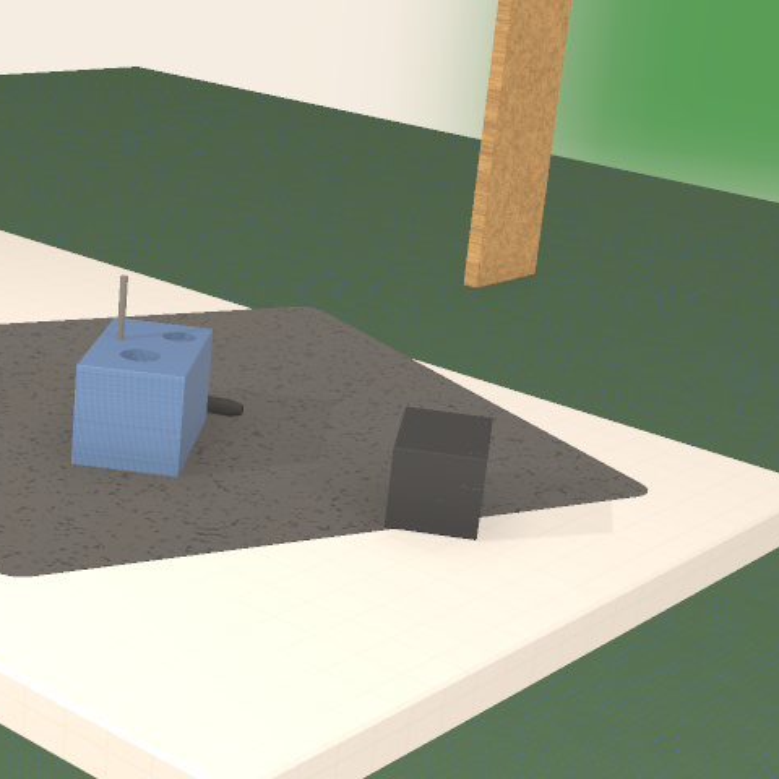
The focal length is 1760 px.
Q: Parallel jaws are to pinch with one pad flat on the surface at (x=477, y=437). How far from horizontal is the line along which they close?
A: 90 deg
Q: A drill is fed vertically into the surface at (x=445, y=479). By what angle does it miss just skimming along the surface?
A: 0 deg
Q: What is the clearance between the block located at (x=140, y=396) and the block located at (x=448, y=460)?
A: 12.9 centimeters
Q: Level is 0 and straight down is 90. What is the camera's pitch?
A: 17 deg
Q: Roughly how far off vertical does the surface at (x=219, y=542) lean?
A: 89 deg
